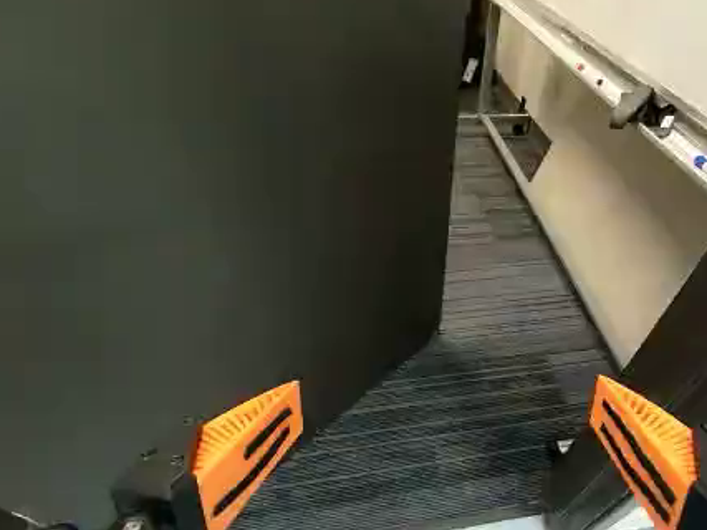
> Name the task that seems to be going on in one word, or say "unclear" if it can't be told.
Unclear
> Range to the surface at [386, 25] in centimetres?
Its depth is about 60.3 cm.
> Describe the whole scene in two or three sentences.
A large, plain dark panel fills the left side of the view, above a dark striped carpet. On the right is a pale board with a narrow ledge holding a few small items. Two orange gripper fingers with black stripes reach in from the bottom.
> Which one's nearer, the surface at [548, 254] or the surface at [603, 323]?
It's the surface at [603, 323].
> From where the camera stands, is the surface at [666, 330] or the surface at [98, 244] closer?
The surface at [666, 330].
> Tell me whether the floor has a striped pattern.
Yes, the floor has a striped pattern.
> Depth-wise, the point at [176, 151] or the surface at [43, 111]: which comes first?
Closer: the surface at [43, 111]
